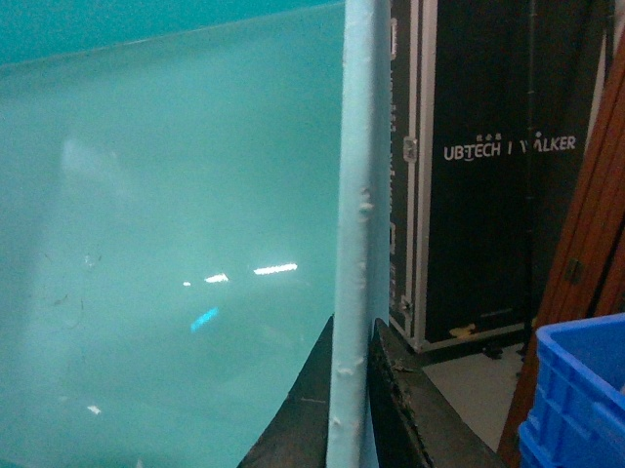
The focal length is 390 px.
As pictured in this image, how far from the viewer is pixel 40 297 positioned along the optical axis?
0.607ft

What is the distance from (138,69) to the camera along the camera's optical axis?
184mm

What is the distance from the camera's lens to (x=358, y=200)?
6.8 centimetres

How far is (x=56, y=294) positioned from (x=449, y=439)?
7.50 inches

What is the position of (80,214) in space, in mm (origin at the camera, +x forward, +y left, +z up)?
(185, 114, 13)

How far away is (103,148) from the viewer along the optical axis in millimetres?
184

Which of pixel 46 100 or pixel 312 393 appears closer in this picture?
pixel 312 393

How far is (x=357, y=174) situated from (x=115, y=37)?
18.0 cm

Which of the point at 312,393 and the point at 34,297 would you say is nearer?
the point at 312,393

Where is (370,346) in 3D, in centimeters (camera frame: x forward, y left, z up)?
(8.6, -1.1, -2.3)

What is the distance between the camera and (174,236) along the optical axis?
0.176 meters

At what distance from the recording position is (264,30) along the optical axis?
16.8 centimetres

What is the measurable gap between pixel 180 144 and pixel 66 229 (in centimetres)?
6.9

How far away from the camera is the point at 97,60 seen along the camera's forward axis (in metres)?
0.188

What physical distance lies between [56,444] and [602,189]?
3.223 ft

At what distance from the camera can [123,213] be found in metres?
0.182
